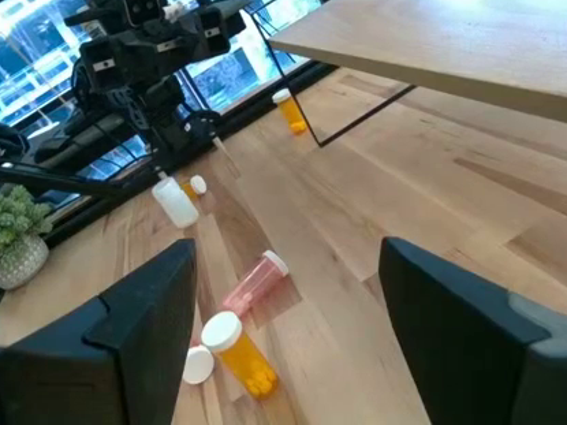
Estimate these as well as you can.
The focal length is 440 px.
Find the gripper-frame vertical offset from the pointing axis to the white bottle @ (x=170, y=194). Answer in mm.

Down by 152 mm.

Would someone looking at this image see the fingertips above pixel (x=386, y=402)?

Yes.

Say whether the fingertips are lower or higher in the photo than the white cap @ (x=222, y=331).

Higher.

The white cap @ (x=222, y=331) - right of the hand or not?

No.

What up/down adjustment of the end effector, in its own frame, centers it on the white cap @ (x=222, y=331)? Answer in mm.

Down by 129 mm.

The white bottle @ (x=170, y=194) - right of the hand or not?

No.

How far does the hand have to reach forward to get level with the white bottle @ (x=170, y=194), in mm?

404 mm.

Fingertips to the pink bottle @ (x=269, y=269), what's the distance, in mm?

275 mm.

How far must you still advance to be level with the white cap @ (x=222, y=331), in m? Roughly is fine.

0.13 m.

